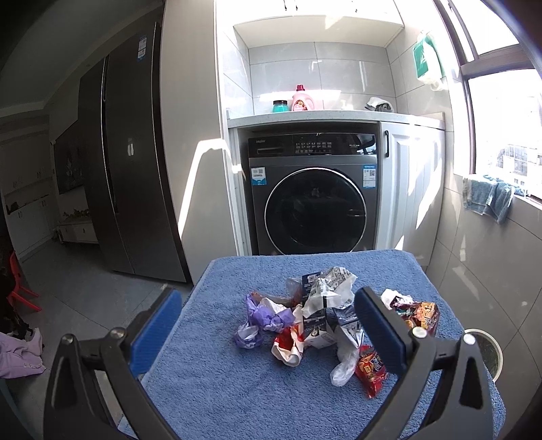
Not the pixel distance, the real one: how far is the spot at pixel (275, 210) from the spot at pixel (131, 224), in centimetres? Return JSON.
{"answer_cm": 95.6}
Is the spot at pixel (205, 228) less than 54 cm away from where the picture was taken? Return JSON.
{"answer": false}
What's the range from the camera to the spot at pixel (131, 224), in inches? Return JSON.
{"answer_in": 45.4}
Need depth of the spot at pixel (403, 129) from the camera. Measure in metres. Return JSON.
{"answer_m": 0.748}
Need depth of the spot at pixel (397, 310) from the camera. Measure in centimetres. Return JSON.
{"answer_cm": 31.2}
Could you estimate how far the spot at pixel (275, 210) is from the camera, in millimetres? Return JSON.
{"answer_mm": 959}
